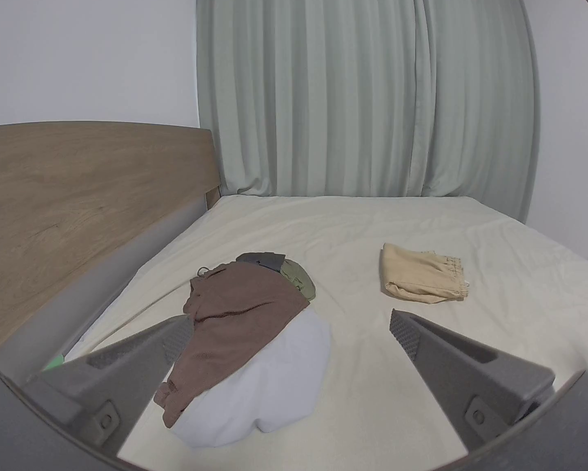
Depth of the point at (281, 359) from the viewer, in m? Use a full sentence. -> Along the camera's viewing axis, the point at (281, 359) is 0.341 meters out.
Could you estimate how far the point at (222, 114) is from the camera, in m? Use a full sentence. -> The point at (222, 114) has a depth from the camera of 1.189 meters.
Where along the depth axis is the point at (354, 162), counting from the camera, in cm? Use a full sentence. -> In camera coordinates, the point at (354, 162) has a depth of 138.3 centimeters.
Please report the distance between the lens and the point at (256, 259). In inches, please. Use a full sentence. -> The distance from the camera to the point at (256, 259) is 24.3 inches.
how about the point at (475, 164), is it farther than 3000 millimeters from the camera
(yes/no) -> No
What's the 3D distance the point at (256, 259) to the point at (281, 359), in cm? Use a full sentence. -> The distance from the point at (256, 259) to the point at (281, 359) is 32.3 centimeters.
